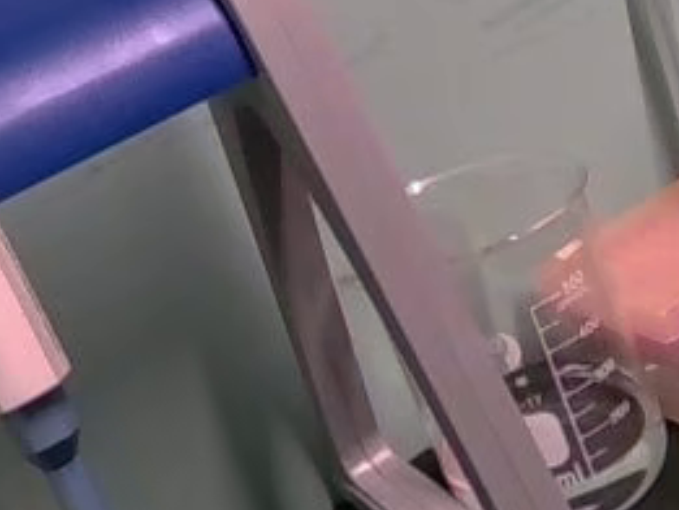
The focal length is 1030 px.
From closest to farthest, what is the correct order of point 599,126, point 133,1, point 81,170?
point 133,1 → point 81,170 → point 599,126

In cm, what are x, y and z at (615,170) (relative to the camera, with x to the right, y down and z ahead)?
(16.1, -5.1, 60.9)

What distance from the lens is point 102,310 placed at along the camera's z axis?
488 millimetres

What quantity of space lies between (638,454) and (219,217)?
0.220 m

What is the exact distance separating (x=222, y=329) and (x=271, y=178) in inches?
4.82

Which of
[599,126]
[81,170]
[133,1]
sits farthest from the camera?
[599,126]

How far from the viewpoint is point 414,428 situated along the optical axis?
54.5cm

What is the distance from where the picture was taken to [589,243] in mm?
460

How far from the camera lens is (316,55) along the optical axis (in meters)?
0.311

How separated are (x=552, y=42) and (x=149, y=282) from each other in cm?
26.1

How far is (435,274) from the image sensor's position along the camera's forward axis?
34.1 cm

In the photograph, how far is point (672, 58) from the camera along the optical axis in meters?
0.611

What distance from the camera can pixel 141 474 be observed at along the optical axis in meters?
0.512

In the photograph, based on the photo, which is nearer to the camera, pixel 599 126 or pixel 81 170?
pixel 81 170

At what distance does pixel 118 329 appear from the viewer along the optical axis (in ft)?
1.620

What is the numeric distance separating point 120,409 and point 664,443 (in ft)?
0.834

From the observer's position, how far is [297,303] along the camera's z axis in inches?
18.21

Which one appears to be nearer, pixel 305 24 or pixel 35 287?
pixel 305 24

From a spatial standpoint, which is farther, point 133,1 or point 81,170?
point 81,170

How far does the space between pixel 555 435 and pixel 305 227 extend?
142 millimetres

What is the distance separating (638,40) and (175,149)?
287 mm

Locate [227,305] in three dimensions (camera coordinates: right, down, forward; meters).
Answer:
(-0.056, 0.024, 0.515)

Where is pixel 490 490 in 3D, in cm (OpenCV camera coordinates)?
(5.0, 7.8, 36.1)
